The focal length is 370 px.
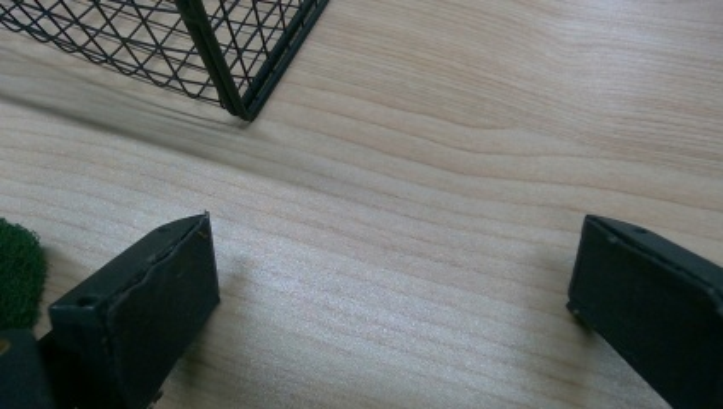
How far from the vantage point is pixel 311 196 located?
0.11 meters

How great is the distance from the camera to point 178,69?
13.1 centimetres

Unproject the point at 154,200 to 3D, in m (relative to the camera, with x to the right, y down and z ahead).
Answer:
(-0.061, -0.001, 0.110)

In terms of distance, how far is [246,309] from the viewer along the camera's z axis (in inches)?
3.76

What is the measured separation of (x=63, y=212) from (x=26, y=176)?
2.0 centimetres

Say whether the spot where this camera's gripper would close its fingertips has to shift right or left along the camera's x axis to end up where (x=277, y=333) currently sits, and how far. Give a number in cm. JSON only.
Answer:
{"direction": "left", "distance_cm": 3.0}

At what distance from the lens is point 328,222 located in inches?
4.17

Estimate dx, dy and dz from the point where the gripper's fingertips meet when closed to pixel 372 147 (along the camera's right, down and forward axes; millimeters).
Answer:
(-5, -24, 5)

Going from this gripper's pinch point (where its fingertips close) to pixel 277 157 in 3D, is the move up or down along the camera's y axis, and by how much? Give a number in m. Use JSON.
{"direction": "up", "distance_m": 0.021}

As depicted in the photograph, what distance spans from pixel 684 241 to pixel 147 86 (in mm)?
176

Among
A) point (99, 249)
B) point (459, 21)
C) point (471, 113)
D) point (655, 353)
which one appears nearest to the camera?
point (655, 353)

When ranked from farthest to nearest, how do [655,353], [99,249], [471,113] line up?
1. [471,113]
2. [99,249]
3. [655,353]

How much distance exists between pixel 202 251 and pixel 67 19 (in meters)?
0.12

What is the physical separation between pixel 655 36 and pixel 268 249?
0.532ft

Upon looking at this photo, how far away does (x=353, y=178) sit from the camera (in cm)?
11.2

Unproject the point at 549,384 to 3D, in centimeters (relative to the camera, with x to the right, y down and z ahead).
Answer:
(4.4, 4.2, 8.7)

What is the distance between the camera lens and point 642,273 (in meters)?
0.07

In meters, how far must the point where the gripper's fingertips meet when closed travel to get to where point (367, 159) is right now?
0.02

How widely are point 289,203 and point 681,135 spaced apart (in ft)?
0.42

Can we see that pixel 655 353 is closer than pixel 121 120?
Yes

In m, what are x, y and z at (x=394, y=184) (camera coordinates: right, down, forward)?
(0.010, -0.006, 0.111)

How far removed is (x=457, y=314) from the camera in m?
0.09

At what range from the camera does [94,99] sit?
0.13 metres

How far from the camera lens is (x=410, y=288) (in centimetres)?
9.7

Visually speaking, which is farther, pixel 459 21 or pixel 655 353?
pixel 459 21

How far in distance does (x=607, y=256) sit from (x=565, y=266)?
0.03m
